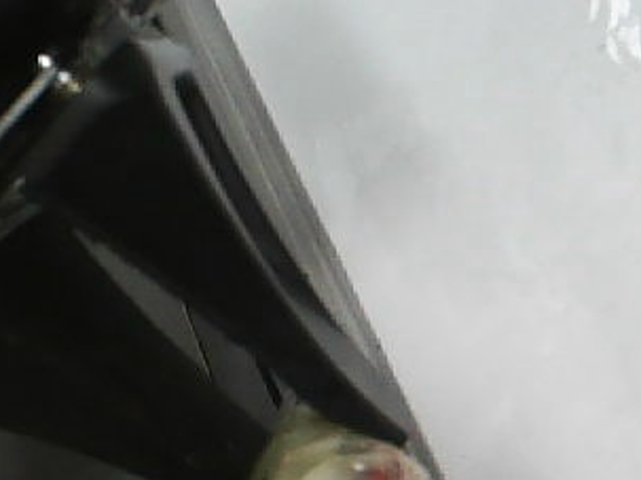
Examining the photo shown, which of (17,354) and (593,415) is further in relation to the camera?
(593,415)

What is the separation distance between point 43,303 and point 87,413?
0.019 metres

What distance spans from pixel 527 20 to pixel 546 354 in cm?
8.1

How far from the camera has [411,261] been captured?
0.855ft

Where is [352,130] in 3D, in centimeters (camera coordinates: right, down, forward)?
(0.8, -3.0, 28.2)

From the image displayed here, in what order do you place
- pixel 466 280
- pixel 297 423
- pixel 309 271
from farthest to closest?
pixel 309 271 > pixel 466 280 > pixel 297 423

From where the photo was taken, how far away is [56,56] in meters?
0.132

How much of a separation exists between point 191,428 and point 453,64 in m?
0.144

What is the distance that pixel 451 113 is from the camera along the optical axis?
0.262m

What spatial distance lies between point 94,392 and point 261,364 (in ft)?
0.085

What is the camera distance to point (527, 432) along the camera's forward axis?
234mm

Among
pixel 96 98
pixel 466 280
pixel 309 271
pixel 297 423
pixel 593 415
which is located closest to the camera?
pixel 96 98

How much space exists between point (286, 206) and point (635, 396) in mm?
110

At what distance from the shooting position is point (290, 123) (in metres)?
0.296

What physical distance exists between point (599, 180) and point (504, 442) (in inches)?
2.46

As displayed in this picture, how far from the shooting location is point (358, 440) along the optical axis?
0.150 meters

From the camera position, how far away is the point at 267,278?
0.479 feet

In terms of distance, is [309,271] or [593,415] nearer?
[593,415]

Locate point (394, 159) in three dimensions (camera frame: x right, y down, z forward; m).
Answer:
(0.019, -0.021, 0.271)

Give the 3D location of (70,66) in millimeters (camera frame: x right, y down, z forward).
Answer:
(-32, -22, 132)

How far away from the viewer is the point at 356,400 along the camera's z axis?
0.152 metres

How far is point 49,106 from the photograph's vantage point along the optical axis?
0.432 feet
